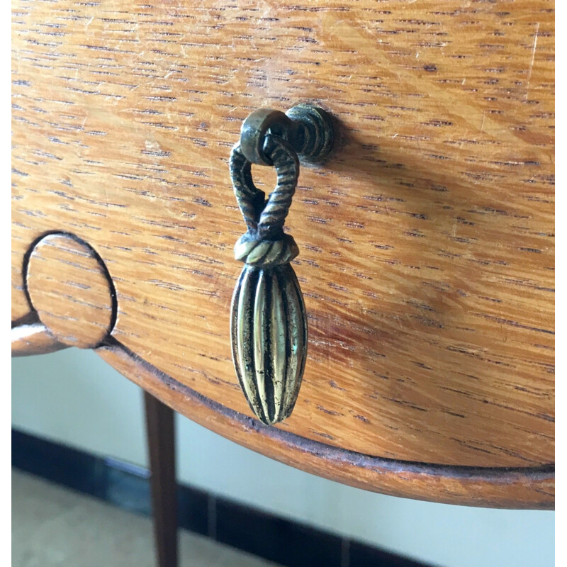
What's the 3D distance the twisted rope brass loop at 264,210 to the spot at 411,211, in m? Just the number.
0.030
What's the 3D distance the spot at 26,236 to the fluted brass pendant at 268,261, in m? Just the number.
0.096
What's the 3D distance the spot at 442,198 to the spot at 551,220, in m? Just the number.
0.021
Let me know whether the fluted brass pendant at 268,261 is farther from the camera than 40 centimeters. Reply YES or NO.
NO
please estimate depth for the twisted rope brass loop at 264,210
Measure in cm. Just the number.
17.7
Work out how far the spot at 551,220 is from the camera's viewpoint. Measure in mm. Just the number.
174
